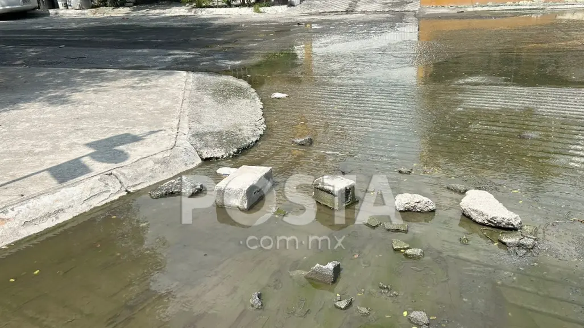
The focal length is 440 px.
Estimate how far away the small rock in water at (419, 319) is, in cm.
279.3
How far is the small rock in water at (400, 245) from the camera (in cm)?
349.4
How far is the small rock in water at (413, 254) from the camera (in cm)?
340.0
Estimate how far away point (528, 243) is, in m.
3.40
